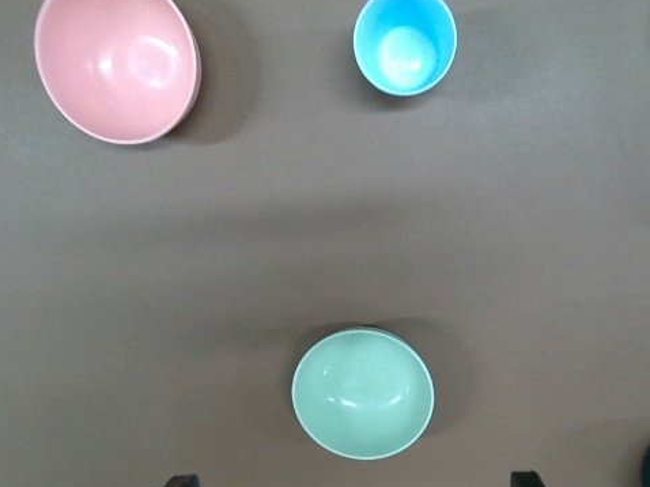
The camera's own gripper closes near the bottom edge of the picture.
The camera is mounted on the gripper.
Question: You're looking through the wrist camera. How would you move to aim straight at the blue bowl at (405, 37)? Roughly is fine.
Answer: 3 centimeters right, 24 centimeters up

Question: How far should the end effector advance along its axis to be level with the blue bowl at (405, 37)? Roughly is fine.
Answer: 32 centimeters

